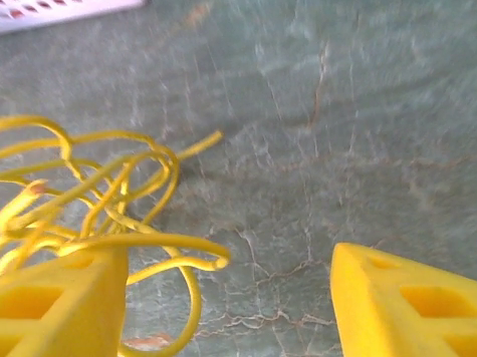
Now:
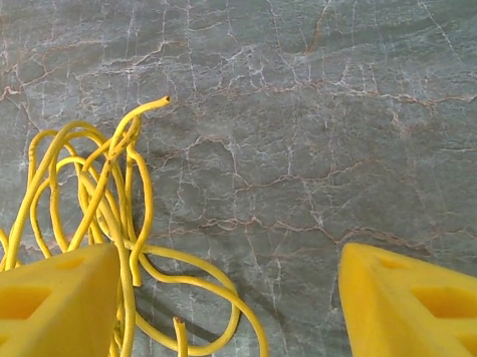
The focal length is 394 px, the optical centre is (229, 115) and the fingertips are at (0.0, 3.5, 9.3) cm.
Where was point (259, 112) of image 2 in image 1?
[270, 194]
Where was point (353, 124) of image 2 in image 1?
[370, 198]
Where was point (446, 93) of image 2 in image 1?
[463, 153]
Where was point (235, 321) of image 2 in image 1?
out of view
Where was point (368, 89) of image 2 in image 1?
[379, 158]
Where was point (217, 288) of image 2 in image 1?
out of view
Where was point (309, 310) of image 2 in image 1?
out of view
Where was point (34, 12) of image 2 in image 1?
[43, 111]
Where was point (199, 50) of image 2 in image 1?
[202, 133]
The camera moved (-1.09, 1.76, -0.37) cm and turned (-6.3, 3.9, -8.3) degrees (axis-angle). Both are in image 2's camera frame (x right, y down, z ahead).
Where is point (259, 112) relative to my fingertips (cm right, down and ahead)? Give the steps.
In image 1: (270, 194)
Lens distortion: small
Corrected for the turn = (270, 194) rotated by (6.3, -3.9, 8.3) degrees = (234, 153)
Disparity in y = 153 − 112 = 41 px
Pixels from centre = 153 − 115 = 38 px
Depth = (focal length × move down − pixels from centre × move ahead) ÷ disparity = (394 × 1.76 − 38 × (-0.37)) ÷ 41 = (693.44 − (-14.06)) ÷ 41 = 707.5 ÷ 41 = 17.3 cm
Right of the camera = (x − centre x) × depth ÷ focal length = (259 − 229) × 17.3 ÷ 394 = 1.3 cm
Down from the camera = (y − centre y) × depth ÷ focal length = (112 − 115) × 17.3 ÷ 394 = -0.1 cm
From the fingertips = (right, down, depth) − fingertips = (1.3, -0.1, 17.3) − (0.0, 3.5, 9.3) = (1.3, -3.6, 8.0) cm
Is that point where the fingertips would close? no
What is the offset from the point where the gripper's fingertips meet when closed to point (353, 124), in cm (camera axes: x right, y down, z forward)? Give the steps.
In image 1: (370, 198)
Lens distortion: small
Corrected for the turn = (370, 198) rotated by (6.3, -3.9, 8.3) degrees = (328, 169)
Disparity in y = 169 − 124 = 45 px
Pixels from centre = 169 − 115 = 54 px
Depth = (focal length × move down − pixels from centre × move ahead) ÷ disparity = (394 × 1.76 − 54 × (-0.37)) ÷ 45 = (693.44 − (-19.98)) ÷ 45 = 713.42 ÷ 45 = 15.9 cm
Right of the camera = (x − centre x) × depth ÷ focal length = (353 − 229) × 15.9 ÷ 394 = 5.0 cm
Down from the camera = (y − centre y) × depth ÷ focal length = (124 − 115) × 15.9 ÷ 394 = 0.4 cm
From the fingertips = (right, down, depth) − fingertips = (5.0, 0.4, 15.9) − (0.0, 3.5, 9.3) = (5.0, -3.1, 6.6) cm
Is that point where the fingertips would close? no
